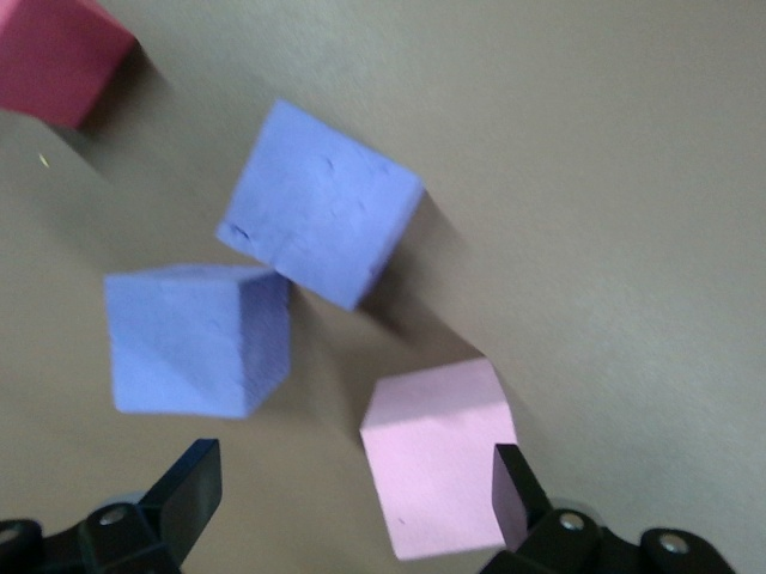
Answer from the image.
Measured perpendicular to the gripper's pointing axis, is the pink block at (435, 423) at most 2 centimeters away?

nope

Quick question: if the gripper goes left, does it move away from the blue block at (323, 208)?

nope

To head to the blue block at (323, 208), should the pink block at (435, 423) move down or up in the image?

up

